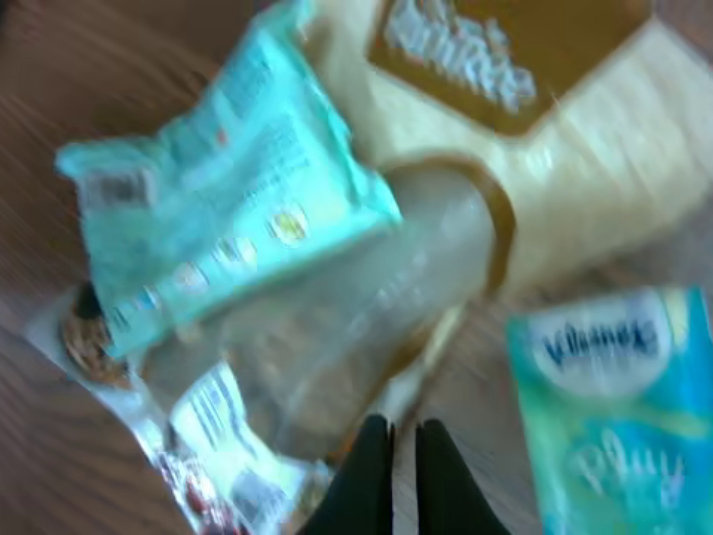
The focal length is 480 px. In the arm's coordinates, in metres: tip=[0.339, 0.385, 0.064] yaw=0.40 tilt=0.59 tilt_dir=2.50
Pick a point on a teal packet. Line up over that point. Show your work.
Teal packet: at (612, 355)
Where the gripper would land: (487, 383)
Error right in the image ≈ 0.037 m
Error up in the image ≈ 0.014 m
Image right, in the arm's axes = (cos(yaw), sin(yaw)) = (cos(0.40), sin(0.40)) = (0.921, 0.389)
Image up, in the arm's axes = (-sin(yaw), cos(yaw)) = (-0.389, 0.921)
Move = error right * image right + error up * image up = 0.037 * (0.921, 0.389) + 0.014 * (-0.389, 0.921) = (0.029, 0.027) m
Target = tip + move = (0.339, 0.385) + (0.029, 0.027) = (0.368, 0.412) m
Length of the move = sqrt(0.029^2 + 0.027^2) = 0.040 m
Lined up already (within 0.02 m)? 0.040 >= 0.02, so no
